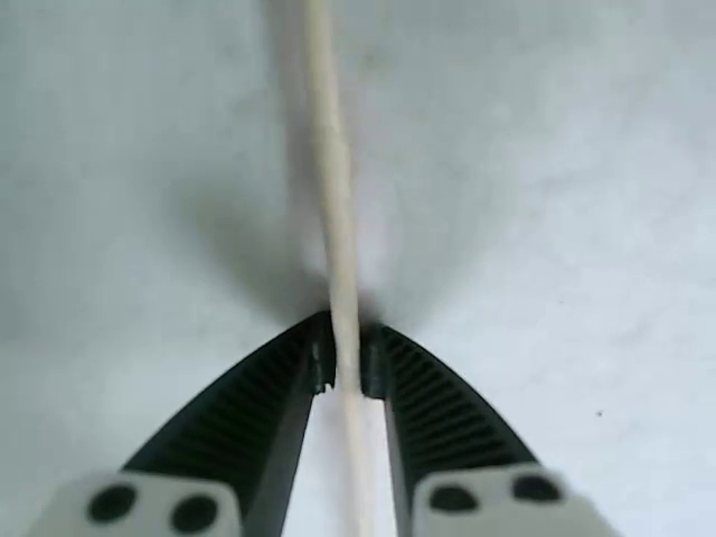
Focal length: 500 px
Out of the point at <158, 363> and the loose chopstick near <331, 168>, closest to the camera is the loose chopstick near <331, 168>.
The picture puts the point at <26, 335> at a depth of 0.148 meters.
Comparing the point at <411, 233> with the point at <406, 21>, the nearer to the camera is the point at <406, 21>.
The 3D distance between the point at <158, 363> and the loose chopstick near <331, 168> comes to 0.081 meters.
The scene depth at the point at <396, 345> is 0.125 meters.
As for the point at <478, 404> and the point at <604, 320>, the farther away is the point at <604, 320>.
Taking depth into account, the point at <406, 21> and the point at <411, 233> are 0.049 meters apart.
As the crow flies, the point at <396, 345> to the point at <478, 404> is 0.030 meters.
